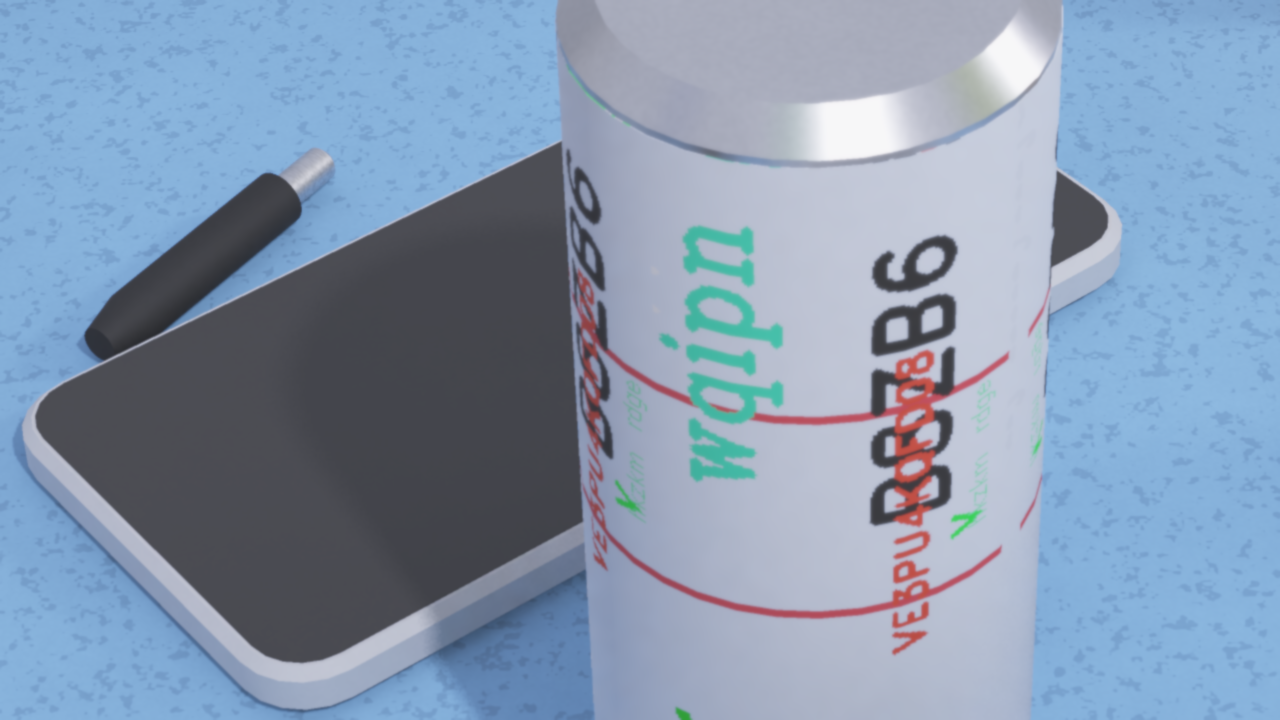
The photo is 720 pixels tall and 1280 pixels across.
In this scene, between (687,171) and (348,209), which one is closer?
(687,171)

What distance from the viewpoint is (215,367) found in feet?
1.82

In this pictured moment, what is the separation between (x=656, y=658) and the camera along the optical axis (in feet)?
1.46

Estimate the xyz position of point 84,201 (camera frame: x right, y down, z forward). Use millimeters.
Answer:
(-85, -24, 599)

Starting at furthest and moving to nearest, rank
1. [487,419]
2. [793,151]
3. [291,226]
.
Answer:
[291,226], [487,419], [793,151]

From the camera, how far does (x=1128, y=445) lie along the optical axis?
549 millimetres

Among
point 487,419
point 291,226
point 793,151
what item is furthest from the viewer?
point 291,226

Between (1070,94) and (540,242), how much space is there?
9.3cm

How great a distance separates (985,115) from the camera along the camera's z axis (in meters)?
0.39

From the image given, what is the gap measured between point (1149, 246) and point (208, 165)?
145mm

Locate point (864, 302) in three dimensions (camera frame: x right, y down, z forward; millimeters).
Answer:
(23, -6, 400)

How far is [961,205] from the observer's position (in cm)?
39.8

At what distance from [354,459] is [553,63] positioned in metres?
0.11

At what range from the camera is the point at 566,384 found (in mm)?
550

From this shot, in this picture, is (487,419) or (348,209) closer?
(487,419)

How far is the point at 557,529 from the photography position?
1.730 ft

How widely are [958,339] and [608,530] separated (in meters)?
0.05

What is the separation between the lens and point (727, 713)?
1.450 feet

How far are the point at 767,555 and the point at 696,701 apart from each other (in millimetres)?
27

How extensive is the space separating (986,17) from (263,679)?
0.16 meters

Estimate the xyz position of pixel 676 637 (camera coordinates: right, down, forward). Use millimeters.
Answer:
(4, 31, 439)

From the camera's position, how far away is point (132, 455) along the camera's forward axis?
54.2cm
